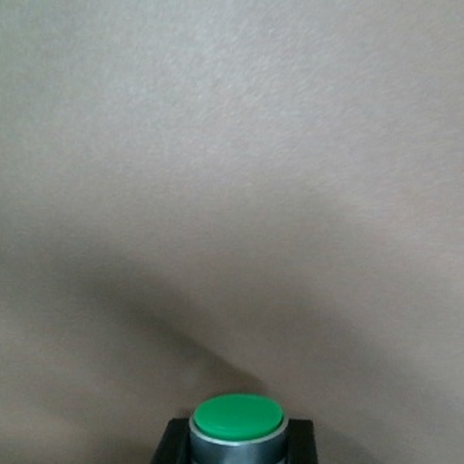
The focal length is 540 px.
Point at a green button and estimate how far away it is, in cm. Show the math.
Location: (233, 417)
Endpoints: (194, 417), (283, 417)
Apparent span = 283 - 194 = 89 px
True span ≈ 2.4 cm
Distance = focal length * true span / apparent span = 540 * 2.4 / 89 = 14.6 cm
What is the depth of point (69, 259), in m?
0.158
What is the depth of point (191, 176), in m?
0.157
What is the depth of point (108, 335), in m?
0.163
